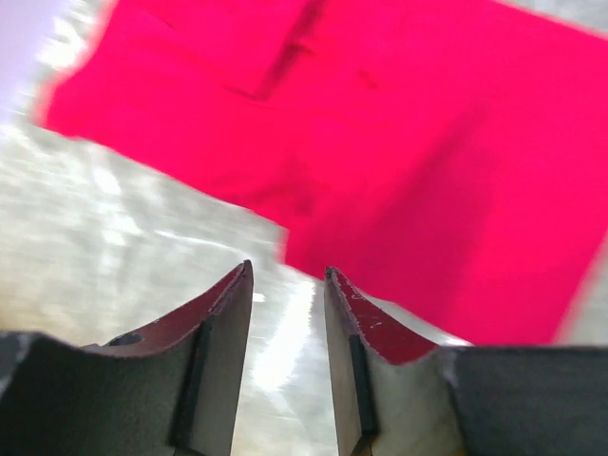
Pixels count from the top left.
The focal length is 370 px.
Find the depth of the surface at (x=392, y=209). 26.3 cm
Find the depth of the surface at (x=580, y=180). 24.8 cm
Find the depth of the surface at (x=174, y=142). 29.2 cm
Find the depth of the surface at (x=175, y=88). 29.1 cm
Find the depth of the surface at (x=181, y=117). 29.1 cm
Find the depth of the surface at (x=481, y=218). 25.5 cm
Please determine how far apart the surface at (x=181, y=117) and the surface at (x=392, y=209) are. 17.7 cm
